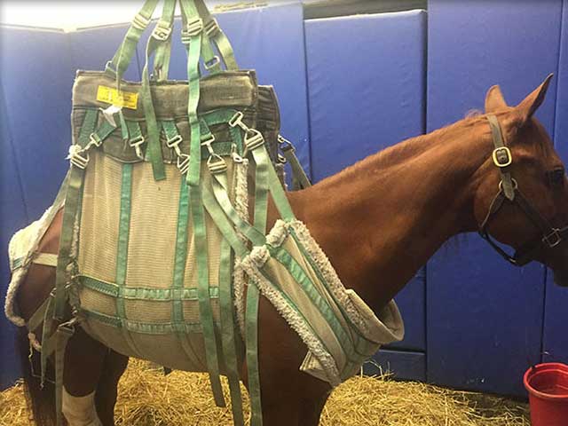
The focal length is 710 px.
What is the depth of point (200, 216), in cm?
219.4
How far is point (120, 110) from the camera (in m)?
2.28
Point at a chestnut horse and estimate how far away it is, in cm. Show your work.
Pixel: (374, 255)
Edge pixels: (41, 423), (560, 161)
Span in pixels = sqrt((560 - 41)^2 + (423 - 161)^2) = 581 px
Physical span ≈ 188.2 cm
Distance = focal length * physical span / span in pixels = 710 * 188.2 / 581 = 230.0 cm
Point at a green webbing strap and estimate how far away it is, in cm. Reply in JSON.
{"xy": [253, 305], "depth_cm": 217.7}
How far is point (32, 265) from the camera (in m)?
2.42
